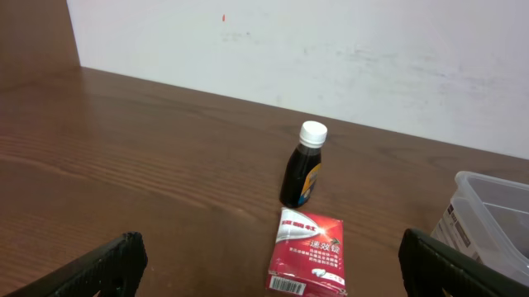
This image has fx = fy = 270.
Q1. Viewing this photo on a small screen that starts at the top and scrolls down, which of the red packet at (306, 271) or the bottle at (303, 165) comes into view first?
A1. the bottle

Q2. If rows were numbered upward starting from the bottom edge, which of the bottle at (303, 165) or the red packet at (306, 271) would be in a higher-numbered row?
A2. the bottle

